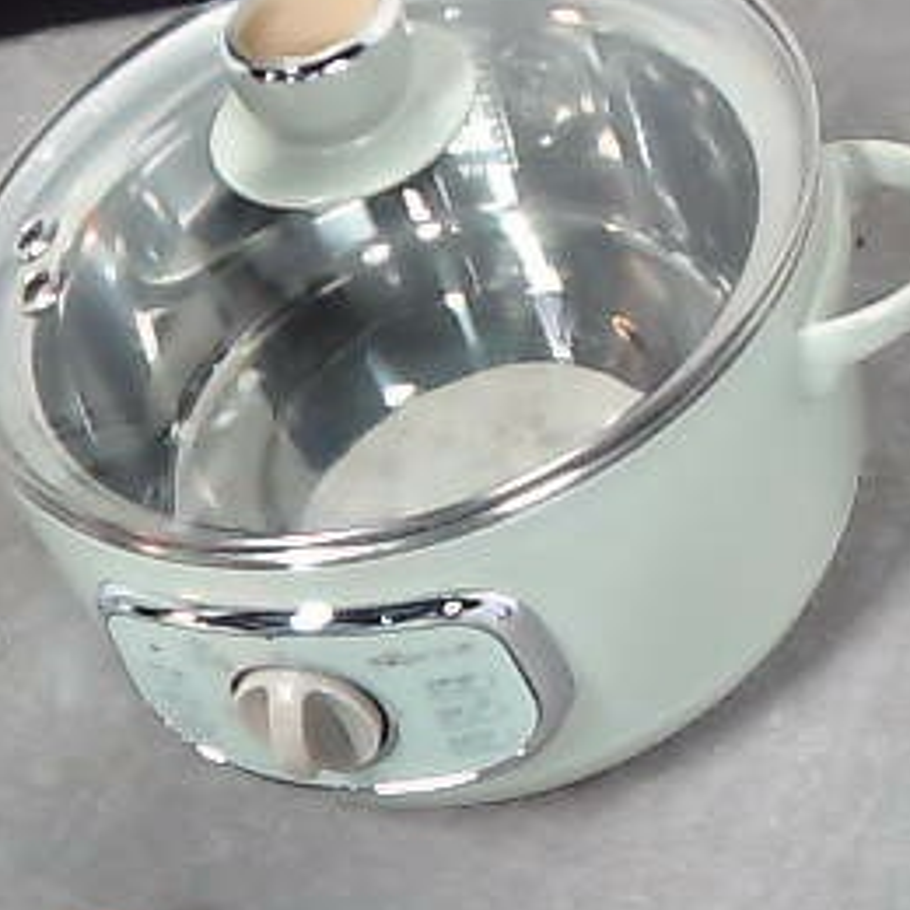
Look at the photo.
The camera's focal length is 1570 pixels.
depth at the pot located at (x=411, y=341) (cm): 54.7
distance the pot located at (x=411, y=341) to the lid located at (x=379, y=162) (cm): 16.2
